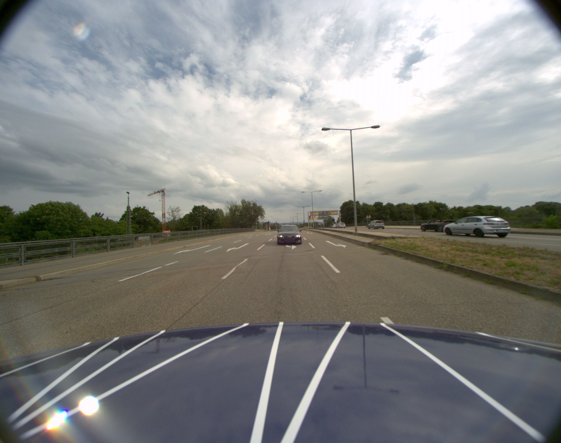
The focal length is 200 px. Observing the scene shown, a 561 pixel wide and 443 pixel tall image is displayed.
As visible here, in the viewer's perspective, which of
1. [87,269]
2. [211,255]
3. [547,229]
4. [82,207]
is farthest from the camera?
[82,207]

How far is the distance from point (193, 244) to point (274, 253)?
10212 millimetres

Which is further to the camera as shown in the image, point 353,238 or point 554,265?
point 353,238

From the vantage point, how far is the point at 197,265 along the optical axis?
27.8 feet

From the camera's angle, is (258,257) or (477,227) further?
(477,227)

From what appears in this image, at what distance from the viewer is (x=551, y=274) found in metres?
4.73

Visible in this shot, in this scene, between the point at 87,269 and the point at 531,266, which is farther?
the point at 87,269

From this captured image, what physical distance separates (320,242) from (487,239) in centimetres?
1138

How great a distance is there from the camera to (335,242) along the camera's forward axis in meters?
16.6

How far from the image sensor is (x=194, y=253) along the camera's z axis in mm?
12588

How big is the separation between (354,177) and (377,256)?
11.4m

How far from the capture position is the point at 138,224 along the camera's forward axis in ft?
240

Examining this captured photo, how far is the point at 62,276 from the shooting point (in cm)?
729

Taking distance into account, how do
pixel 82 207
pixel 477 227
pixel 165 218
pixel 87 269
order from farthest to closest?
pixel 165 218 → pixel 82 207 → pixel 477 227 → pixel 87 269

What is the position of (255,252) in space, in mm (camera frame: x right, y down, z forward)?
(-1518, 1677, 11685)

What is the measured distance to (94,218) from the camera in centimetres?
5919

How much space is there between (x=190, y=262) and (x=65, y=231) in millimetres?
68728

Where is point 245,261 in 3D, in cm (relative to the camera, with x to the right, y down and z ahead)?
(-162, 170, 895)

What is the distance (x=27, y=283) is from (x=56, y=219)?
227ft

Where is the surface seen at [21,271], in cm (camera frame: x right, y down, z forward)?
(-1067, 197, 806)

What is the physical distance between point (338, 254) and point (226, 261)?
5825 mm

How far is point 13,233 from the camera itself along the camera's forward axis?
50956mm

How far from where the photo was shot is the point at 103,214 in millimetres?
72211
